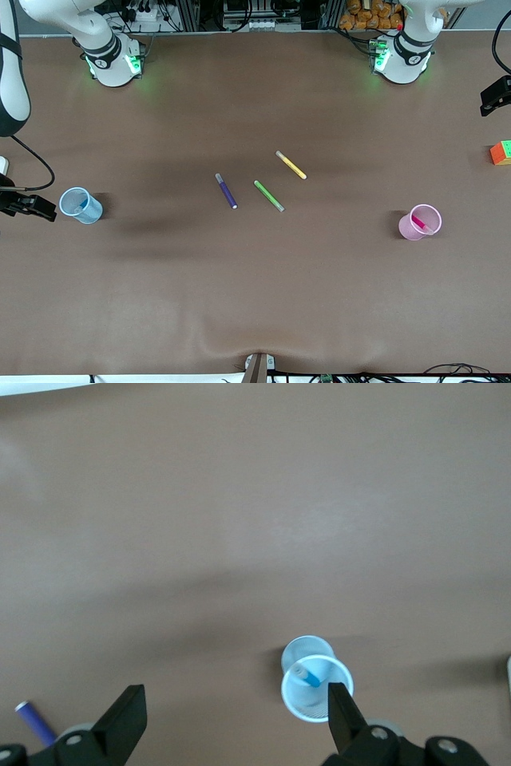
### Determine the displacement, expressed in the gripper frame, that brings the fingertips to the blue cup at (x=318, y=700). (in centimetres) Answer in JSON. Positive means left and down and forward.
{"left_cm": -10, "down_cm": 15, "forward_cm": 25}

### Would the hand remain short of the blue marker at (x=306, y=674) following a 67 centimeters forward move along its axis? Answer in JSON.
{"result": false}

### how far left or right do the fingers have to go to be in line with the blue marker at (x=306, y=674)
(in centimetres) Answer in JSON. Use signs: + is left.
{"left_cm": -9}

